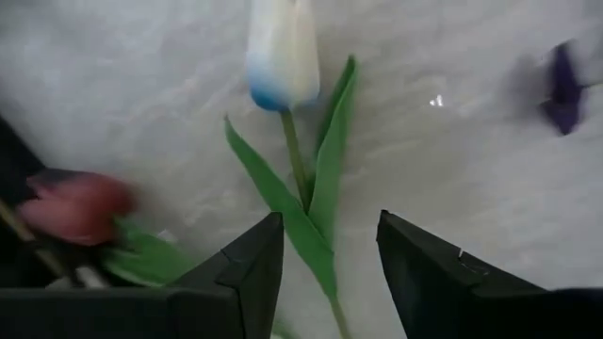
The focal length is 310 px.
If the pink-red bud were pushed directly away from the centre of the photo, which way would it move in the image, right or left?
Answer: left
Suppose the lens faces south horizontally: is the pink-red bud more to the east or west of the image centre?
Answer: east
